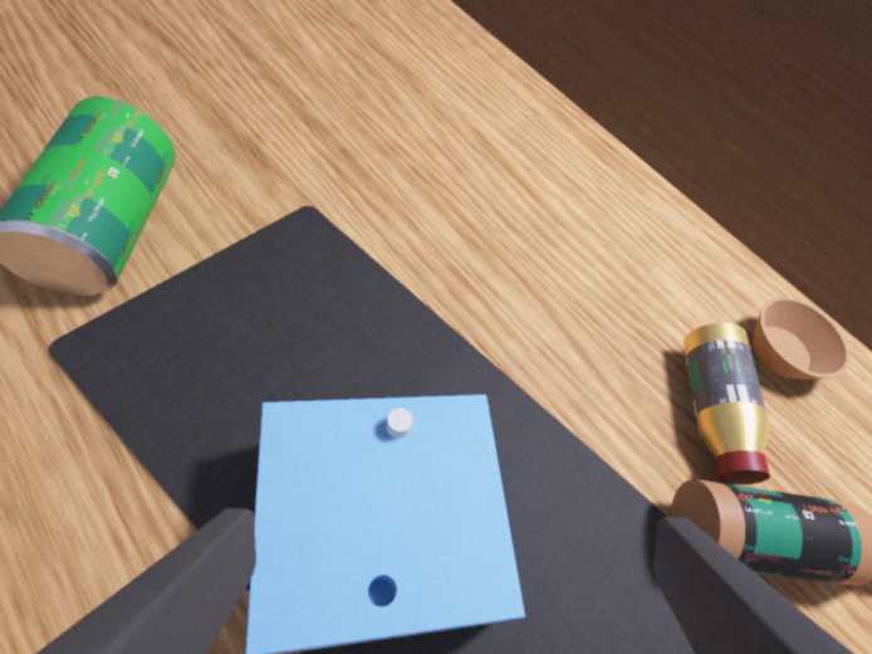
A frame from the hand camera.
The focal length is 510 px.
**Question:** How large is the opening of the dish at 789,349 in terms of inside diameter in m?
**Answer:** 0.069m.

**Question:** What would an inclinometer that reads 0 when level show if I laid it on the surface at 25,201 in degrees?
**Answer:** 13 deg.

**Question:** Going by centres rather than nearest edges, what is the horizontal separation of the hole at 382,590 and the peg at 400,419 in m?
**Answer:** 0.077m.

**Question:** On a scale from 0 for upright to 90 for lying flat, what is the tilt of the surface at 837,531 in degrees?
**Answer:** 86 deg.

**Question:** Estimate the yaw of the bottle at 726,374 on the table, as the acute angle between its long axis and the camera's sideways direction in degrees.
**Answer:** 83 deg.

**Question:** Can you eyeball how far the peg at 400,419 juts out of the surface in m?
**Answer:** 0.009m.

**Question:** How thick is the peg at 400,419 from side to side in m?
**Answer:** 0.013m.

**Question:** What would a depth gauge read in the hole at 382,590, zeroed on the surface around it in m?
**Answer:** 0.015m.

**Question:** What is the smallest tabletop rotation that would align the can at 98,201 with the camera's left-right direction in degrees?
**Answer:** 87 deg.

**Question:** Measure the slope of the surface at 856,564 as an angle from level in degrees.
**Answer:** 44 deg.

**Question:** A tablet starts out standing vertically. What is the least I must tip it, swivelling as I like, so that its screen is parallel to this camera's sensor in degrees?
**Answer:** 56 deg.

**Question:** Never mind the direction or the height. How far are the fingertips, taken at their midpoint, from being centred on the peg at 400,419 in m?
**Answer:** 0.079m.

